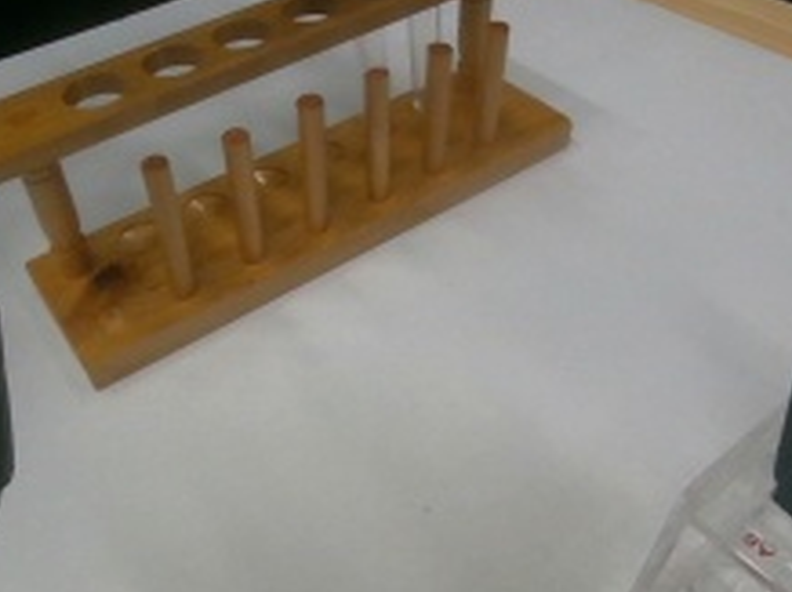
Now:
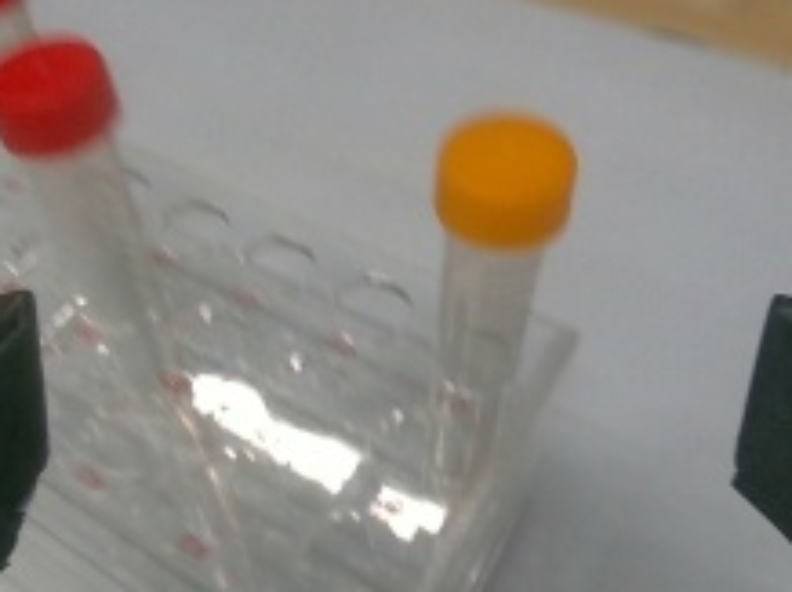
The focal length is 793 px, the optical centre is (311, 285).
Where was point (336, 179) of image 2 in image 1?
out of view
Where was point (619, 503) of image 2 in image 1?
out of view
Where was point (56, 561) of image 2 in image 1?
out of view
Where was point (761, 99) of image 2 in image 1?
out of view
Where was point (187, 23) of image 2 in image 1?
out of view
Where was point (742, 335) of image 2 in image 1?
out of view
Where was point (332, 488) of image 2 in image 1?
out of view
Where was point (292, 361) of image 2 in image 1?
out of view
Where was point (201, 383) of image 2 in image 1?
out of view
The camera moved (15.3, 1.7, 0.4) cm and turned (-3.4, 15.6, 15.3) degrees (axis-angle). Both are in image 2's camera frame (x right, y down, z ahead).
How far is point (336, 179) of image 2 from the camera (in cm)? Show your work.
Same point in image 1: out of view, so can't triangulate
Depth by eye ≈ 29.4 cm
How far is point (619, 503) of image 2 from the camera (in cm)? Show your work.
Same point in image 1: out of view, so can't triangulate
Depth by eye ≈ 20.6 cm
